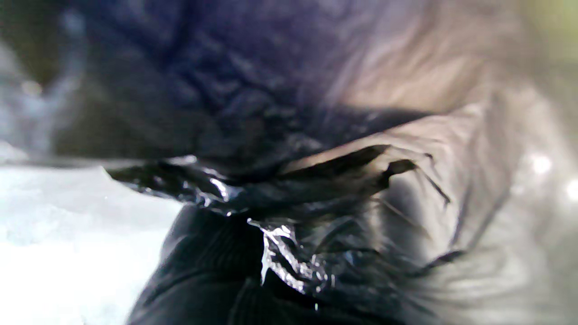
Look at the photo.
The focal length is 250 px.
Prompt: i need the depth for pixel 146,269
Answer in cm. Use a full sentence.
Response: Pixel 146,269 is at a depth of 47.6 cm.

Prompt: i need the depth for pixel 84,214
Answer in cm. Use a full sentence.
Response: Pixel 84,214 is at a depth of 55.7 cm.

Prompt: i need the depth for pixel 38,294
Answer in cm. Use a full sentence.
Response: Pixel 38,294 is at a depth of 48.6 cm.

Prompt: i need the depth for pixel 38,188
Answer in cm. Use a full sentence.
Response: Pixel 38,188 is at a depth of 61.8 cm.

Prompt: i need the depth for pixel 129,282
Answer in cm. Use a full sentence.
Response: Pixel 129,282 is at a depth of 47.0 cm.

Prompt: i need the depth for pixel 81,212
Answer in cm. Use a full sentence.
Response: Pixel 81,212 is at a depth of 56.1 cm.

